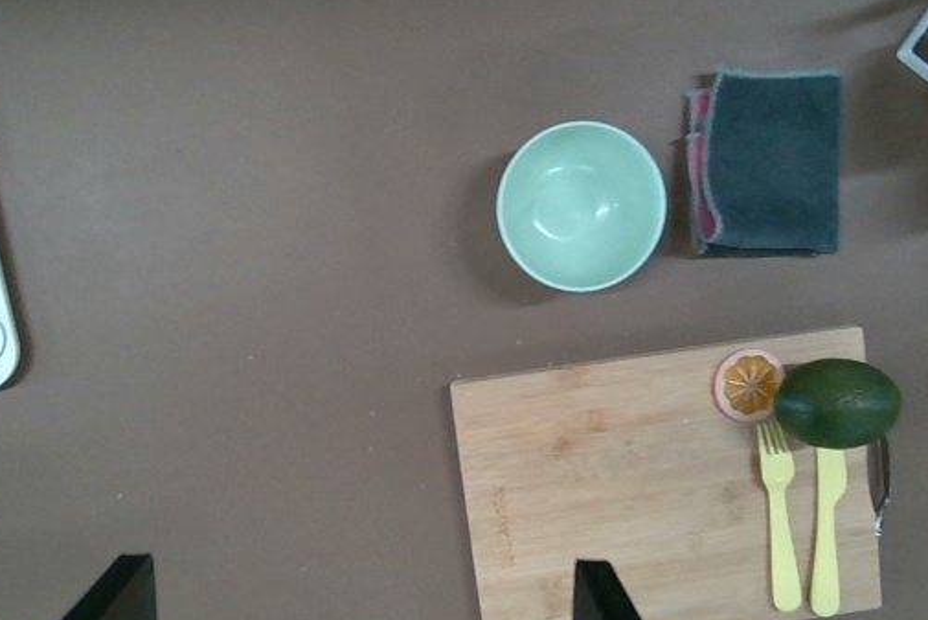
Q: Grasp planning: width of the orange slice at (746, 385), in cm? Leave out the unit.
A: 5.3
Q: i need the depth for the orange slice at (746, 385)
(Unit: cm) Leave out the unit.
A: 55.4
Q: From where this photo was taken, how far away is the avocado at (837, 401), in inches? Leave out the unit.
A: 19.7
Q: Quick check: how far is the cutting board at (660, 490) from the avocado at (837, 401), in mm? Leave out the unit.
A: 145
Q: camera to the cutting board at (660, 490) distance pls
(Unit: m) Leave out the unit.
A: 0.567
